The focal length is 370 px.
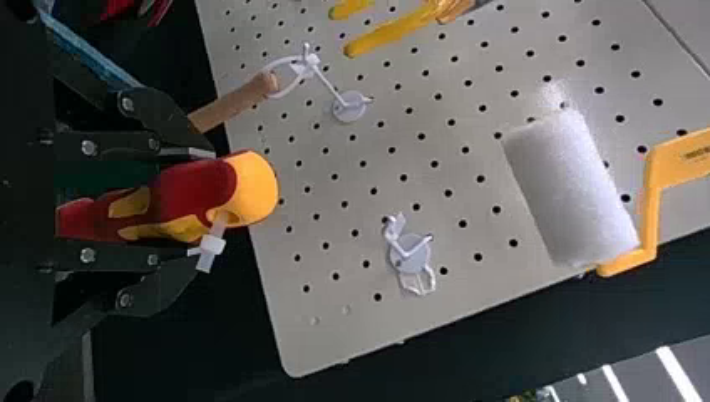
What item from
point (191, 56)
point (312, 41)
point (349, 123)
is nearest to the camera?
point (349, 123)

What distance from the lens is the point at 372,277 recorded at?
308mm

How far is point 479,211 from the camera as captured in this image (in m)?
0.298

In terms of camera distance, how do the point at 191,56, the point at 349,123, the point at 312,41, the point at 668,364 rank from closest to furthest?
the point at 668,364 → the point at 349,123 → the point at 312,41 → the point at 191,56

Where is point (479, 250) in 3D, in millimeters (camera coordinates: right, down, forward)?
(95, 41, 290)

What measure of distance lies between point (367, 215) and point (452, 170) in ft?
0.275

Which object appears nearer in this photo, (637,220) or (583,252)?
(583,252)

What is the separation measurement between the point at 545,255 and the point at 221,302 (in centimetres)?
29.2

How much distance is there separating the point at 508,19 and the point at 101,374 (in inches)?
21.39

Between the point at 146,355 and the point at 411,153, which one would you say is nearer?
the point at 411,153

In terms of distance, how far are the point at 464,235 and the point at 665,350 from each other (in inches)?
6.31

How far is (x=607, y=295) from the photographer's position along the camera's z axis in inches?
10.65

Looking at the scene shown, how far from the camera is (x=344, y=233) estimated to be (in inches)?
12.82

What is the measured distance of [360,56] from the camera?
370 mm

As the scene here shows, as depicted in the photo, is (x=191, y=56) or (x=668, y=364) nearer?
(x=668, y=364)

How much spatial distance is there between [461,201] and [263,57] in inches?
10.70

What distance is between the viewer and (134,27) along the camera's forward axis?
32.7cm

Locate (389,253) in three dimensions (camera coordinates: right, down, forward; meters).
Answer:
(0.024, 0.046, 0.309)

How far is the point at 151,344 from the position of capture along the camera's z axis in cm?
36.7

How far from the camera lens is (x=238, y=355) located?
33.5cm

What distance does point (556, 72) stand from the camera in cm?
31.0

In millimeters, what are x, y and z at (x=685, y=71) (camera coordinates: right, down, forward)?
(254, -100, 282)

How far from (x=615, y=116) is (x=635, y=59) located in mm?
53
